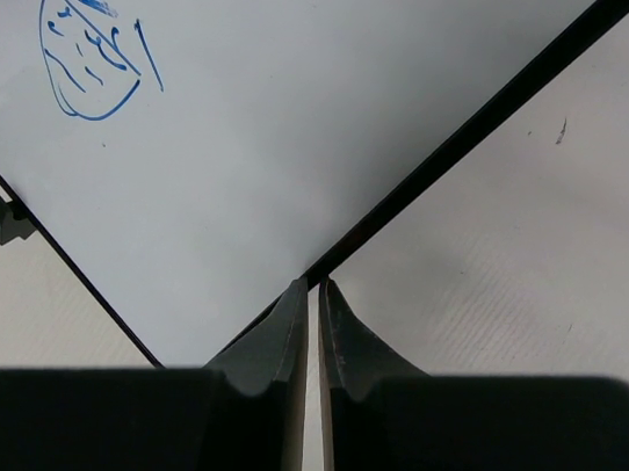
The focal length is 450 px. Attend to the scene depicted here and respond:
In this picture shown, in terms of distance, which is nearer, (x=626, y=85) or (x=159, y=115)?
(x=159, y=115)

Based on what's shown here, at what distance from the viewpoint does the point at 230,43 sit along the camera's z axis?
0.130m

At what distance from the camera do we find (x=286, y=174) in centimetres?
13.9

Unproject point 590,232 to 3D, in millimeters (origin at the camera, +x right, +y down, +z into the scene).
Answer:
(134, -1, 217)

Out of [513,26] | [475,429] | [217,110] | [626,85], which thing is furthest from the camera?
[626,85]

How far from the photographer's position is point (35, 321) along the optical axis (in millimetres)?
265

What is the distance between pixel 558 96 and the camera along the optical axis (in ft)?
0.718

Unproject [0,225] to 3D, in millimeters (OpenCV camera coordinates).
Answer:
(-168, -5, 240)

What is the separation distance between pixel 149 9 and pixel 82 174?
0.085 meters

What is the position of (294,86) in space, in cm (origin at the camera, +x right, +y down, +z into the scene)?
(-0.6, -4.1, 12.5)

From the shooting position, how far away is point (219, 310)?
185mm

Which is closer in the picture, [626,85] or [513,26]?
[513,26]

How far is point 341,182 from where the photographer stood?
130mm

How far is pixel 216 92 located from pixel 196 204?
43 mm

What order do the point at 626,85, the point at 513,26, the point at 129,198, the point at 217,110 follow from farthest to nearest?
the point at 626,85 → the point at 129,198 → the point at 217,110 → the point at 513,26

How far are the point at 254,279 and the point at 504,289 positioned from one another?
0.429 ft

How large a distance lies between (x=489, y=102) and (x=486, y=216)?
13.2cm

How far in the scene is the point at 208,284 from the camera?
0.182 metres

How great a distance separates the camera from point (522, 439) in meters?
0.030

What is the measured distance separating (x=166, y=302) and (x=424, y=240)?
128 mm

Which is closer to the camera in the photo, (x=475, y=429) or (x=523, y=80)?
(x=475, y=429)

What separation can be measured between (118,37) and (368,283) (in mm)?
156

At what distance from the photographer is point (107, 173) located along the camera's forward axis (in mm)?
185
